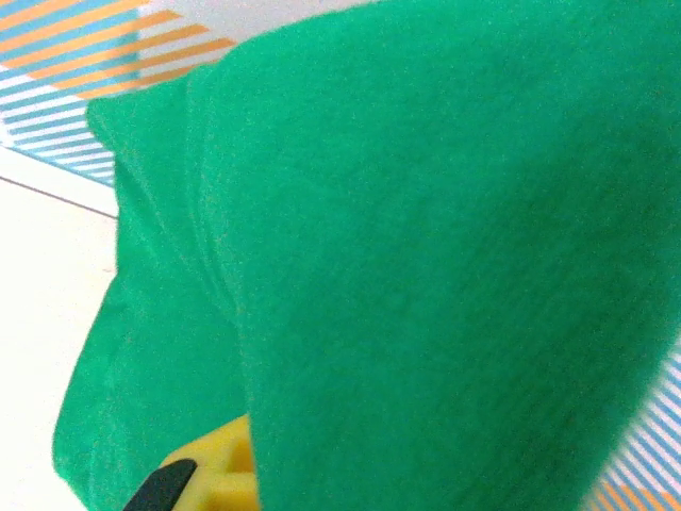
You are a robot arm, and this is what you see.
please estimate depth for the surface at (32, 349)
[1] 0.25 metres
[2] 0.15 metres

1

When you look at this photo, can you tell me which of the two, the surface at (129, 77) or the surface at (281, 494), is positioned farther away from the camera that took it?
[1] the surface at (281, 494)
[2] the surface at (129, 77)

2

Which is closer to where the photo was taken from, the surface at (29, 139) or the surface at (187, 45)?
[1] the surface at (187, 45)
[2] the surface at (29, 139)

1

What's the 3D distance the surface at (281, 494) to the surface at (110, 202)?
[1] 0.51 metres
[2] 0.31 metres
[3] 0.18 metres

2

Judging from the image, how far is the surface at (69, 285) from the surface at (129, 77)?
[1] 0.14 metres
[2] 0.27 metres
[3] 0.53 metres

1

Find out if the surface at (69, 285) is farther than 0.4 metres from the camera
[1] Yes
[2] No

2

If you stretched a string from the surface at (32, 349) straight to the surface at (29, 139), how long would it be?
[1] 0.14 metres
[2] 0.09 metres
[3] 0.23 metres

1

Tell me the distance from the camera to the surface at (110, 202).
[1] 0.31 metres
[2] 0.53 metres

1

